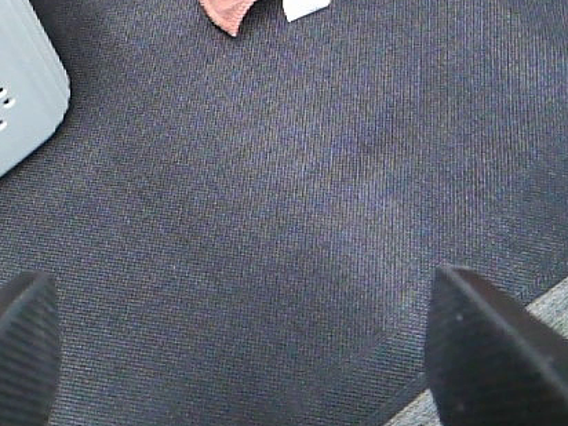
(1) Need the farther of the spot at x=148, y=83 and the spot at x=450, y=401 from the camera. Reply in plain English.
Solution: The farther one is the spot at x=148, y=83.
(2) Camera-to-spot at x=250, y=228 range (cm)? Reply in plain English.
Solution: Roughly 36.1 cm from the viewpoint.
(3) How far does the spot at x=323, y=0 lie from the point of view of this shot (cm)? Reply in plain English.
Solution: The camera is 40.7 cm from the spot at x=323, y=0.
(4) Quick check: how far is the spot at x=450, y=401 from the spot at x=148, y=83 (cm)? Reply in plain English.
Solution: It's about 31.8 cm.
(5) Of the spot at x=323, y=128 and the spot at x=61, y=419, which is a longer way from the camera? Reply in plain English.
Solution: The farther one is the spot at x=323, y=128.
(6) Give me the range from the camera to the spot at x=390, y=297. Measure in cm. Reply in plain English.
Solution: The spot at x=390, y=297 sits about 34.5 cm away.
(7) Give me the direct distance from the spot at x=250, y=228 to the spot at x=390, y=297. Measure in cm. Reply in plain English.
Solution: Close to 7.9 cm.
